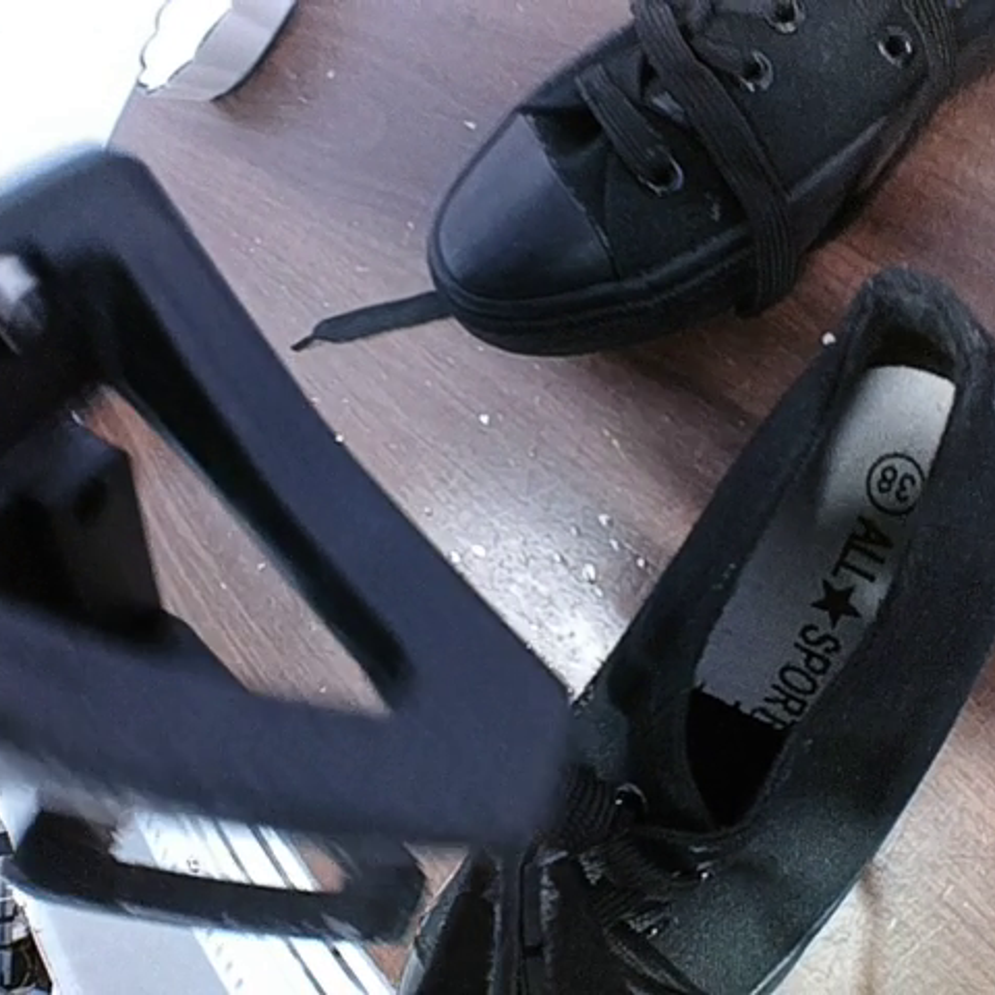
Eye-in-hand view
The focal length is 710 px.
Q: Suppose the picture is shown in a mirror. Does the shoe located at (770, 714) then appear on the left?
[a] yes
[b] no
A: a
Q: If a tag for the gripper must sit beside it facing away from the shoe, should it go on the gripper's right or left side?
[a] left
[b] right
A: a
